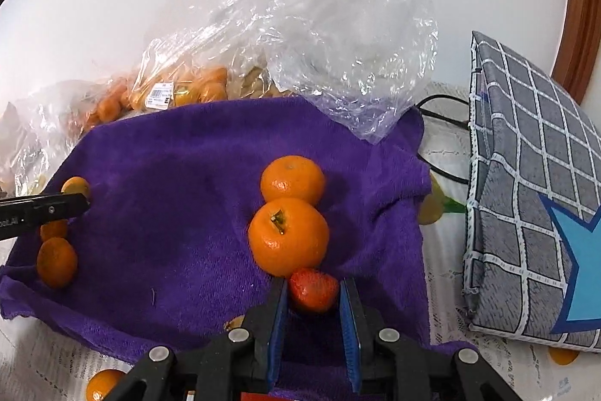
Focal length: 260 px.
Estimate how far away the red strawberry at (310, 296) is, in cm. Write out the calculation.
Actual size ≈ 1.9 cm
Edge pixels: (306, 311), (317, 271)
Size in the image = sqrt((317 - 306)^2 + (311 - 271)^2) = 41 px
Distance from the camera = focal length * actual size / size in the image = 260 * 1.9 / 41 = 12.0 cm
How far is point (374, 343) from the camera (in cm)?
7.7
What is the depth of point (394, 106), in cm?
16.7
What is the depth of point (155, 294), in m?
0.136
